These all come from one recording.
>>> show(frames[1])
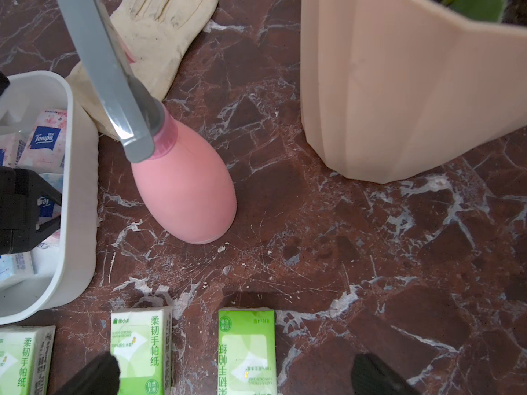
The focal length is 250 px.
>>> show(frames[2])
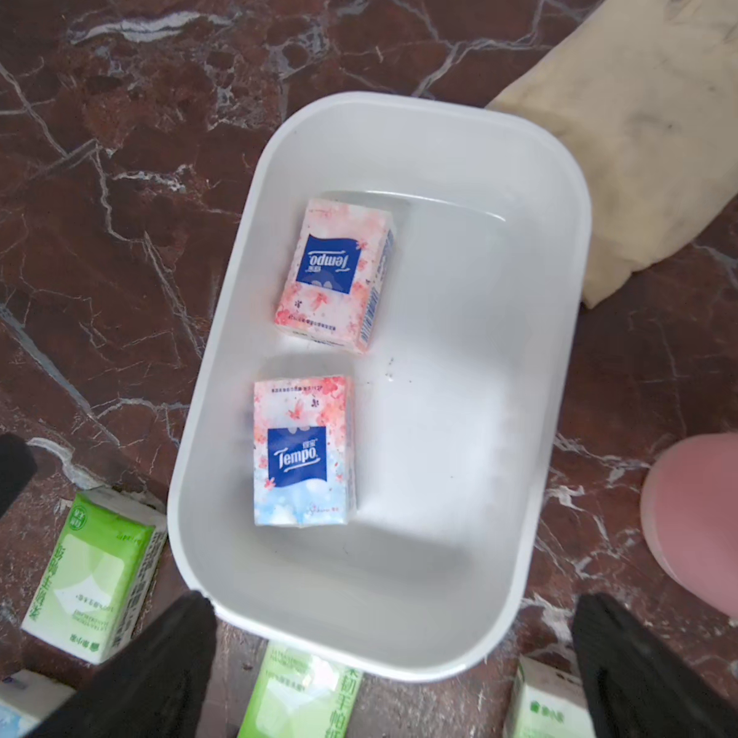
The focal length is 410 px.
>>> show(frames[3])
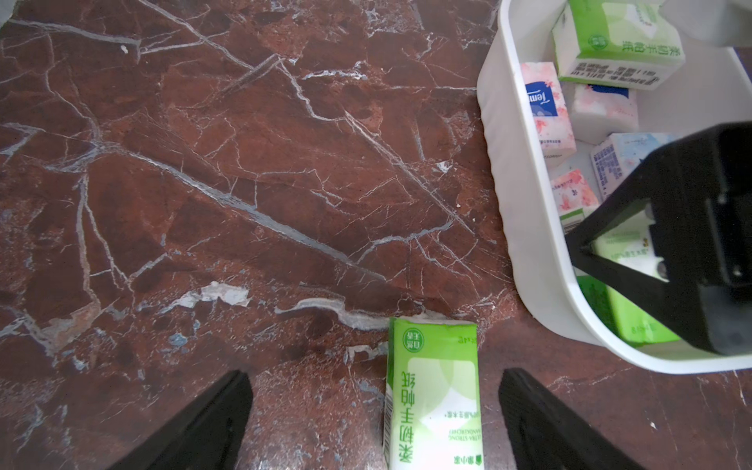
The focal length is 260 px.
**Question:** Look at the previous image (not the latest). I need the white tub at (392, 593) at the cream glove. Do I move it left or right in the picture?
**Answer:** right

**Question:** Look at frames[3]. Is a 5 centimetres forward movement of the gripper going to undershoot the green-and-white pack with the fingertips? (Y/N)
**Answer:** N.

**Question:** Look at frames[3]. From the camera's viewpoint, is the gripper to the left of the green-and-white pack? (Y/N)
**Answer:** Y.

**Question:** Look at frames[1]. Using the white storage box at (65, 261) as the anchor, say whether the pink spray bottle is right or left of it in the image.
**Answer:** right

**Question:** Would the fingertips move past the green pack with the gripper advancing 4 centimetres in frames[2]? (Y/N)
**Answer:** N.

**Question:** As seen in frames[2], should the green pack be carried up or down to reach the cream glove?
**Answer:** up

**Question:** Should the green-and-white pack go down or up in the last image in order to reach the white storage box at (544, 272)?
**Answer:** up

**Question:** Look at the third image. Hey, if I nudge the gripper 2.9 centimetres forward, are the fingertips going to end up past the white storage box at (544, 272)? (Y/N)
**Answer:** N.

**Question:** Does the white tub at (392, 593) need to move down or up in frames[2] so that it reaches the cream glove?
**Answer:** up

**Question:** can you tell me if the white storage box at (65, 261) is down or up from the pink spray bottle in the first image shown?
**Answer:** down

